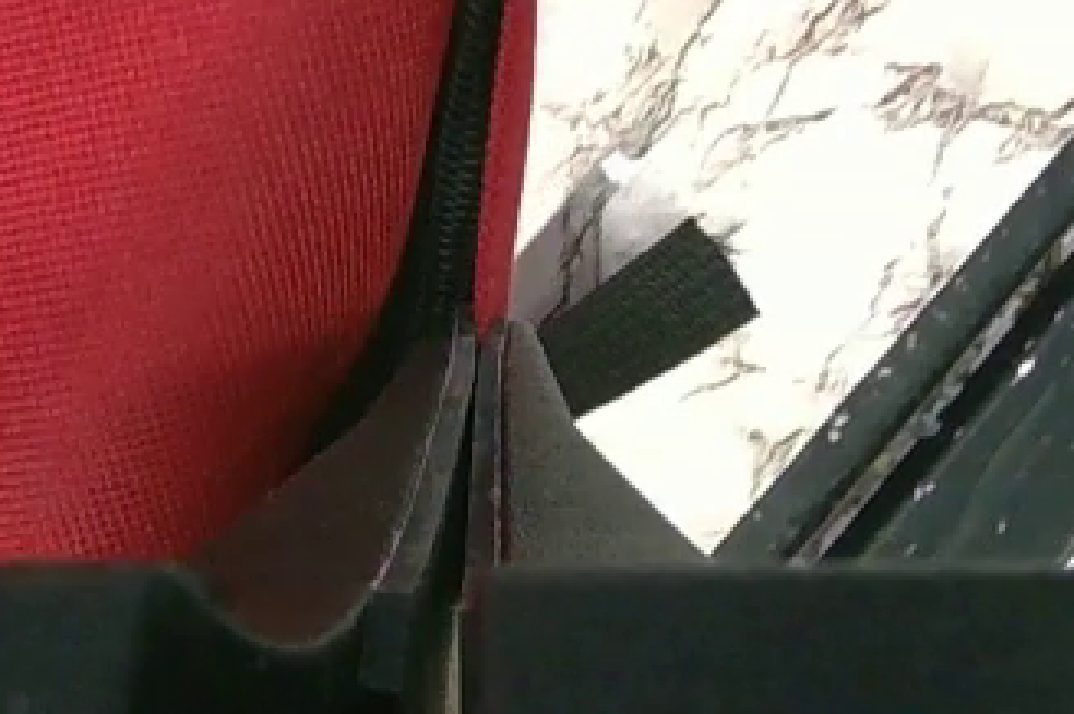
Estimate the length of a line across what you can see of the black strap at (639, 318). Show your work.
Physical size ≈ 2.2 cm
Opposite edges: (610, 275), (672, 367)
Size in pixels = √((672 - 610)² + (367 - 275)²) = 111 px
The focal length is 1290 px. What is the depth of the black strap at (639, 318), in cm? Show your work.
Distance = focal length · physical size / size in pixels = 1290 · 2.2 / 111 = 25.6 cm
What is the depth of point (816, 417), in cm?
26.7
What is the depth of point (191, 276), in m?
0.151
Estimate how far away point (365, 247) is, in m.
0.160
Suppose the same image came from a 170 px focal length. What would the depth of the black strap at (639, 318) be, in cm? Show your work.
Distance = focal length · physical size / size in pixels = 170 · 2.2 / 111 = 3.4 cm
